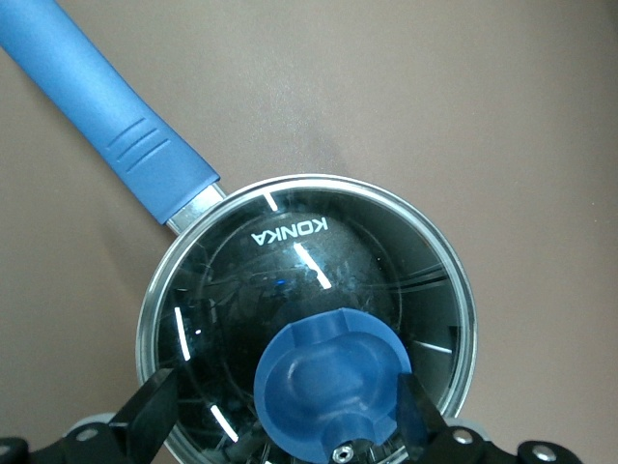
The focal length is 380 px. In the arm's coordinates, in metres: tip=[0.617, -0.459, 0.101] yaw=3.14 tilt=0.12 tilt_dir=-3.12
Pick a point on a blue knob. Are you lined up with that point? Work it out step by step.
Blue knob: pixel (333, 382)
Going straight down, the gripper lands at: (288, 377)
Gap right in the image ≈ 0.016 m
Gap up in the image ≈ 0.007 m
Image right, in the arm's axes = (cos(yaw), sin(yaw)) = (cos(3.14), sin(3.14)) = (-1.000, 0.002)
Image up, in the arm's axes = (-sin(yaw), cos(yaw)) = (-0.002, -1.000)
Move = gap right × image right + gap up × image up = 0.016 × (-1.000, 0.002) + 0.007 × (-0.002, -1.000) = (-0.016, -0.007) m
New position = tip + move = (0.617, -0.459) + (-0.016, -0.007) = (0.601, -0.466) m
Distance to move = √((-0.016)² + (-0.007)²) = 0.017 m
Lined up (within 0.02 m)? 0.017 < 0.02, so yes
